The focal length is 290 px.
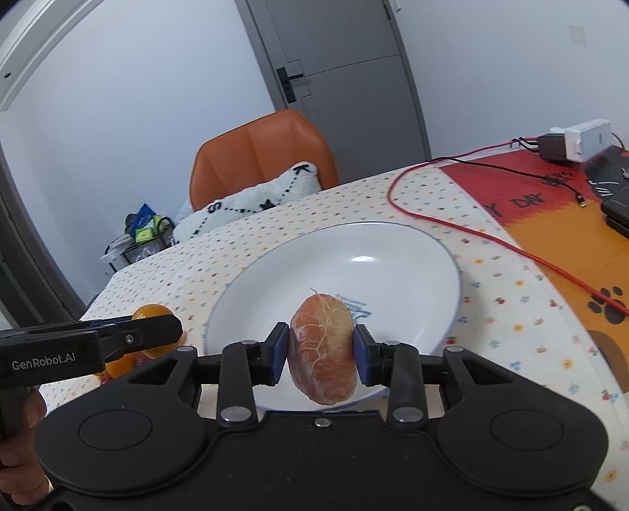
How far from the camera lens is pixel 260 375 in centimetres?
9.2

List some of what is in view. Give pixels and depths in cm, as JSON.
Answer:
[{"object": "peeled pomelo wedge", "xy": [323, 350], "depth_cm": 11.6}, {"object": "plate", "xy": [275, 283], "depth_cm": 29.3}]

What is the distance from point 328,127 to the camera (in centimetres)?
171.8

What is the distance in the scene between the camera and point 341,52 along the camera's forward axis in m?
1.454

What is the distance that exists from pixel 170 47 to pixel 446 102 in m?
1.718

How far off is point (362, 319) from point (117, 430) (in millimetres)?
207

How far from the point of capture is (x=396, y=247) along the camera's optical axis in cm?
26.5

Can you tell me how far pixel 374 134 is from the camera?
1751 millimetres

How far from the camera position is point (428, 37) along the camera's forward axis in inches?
42.54

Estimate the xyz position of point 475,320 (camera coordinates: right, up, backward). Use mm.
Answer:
(116, -46, -198)

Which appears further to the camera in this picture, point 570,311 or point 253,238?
point 253,238

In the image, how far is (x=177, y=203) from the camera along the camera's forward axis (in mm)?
1920

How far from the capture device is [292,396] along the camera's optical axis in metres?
0.163

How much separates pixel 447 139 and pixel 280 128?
103.7 cm

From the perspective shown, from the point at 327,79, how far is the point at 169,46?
1.083m

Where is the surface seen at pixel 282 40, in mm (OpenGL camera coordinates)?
(-246, 1320, -1391)

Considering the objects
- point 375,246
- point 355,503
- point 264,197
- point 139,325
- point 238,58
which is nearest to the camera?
point 355,503

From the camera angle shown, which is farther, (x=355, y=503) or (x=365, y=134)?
(x=365, y=134)
